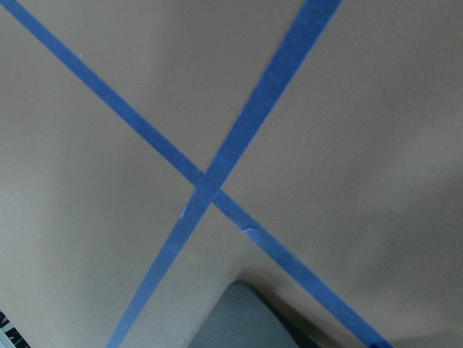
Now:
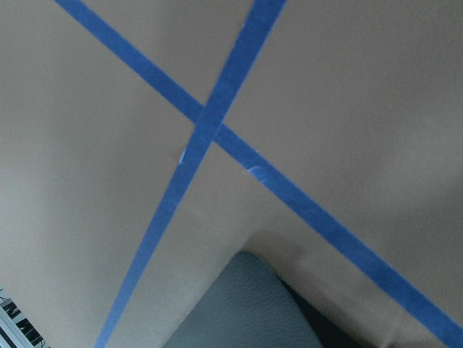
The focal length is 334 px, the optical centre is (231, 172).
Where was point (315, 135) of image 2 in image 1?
[302, 209]
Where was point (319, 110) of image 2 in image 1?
[306, 190]
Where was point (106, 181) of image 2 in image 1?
[110, 224]
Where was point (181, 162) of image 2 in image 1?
[181, 217]
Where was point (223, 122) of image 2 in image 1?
[221, 188]
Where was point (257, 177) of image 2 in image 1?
[251, 237]
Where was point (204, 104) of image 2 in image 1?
[204, 171]
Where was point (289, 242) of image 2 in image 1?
[279, 295]
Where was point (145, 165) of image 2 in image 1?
[148, 215]
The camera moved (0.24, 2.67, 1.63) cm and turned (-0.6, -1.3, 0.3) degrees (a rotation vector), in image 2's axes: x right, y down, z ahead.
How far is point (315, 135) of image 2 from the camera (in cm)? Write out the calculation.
In image 1: (302, 209)
Lens distortion: small
With the camera's turn undone = (302, 209) rotated by (0.6, 1.3, -0.3) degrees = (310, 205)
Parallax in y = 205 − 135 = 70 px
Pixels from centre = 205 − 172 = 33 px
Depth = (focal length × move down − pixels from centre × move ahead) ÷ parallax = (334 × 2.67 − 33 × 1.63) ÷ 70 = (891.78 − 53.79) ÷ 70 = 837.99 ÷ 70 = 12.0 cm
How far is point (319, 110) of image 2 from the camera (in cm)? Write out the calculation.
In image 1: (306, 190)
Lens distortion: small
With the camera's turn undone = (306, 190) rotated by (0.6, 1.3, -0.3) degrees = (314, 186)
Parallax in y = 186 − 110 = 76 px
Pixels from centre = 186 − 172 = 14 px
Depth = (focal length × move down − pixels from centre × move ahead) ÷ parallax = (334 × 2.67 − 14 × 1.63) ÷ 76 = (891.78 − 22.82) ÷ 76 = 868.96 ÷ 76 = 11.4 cm
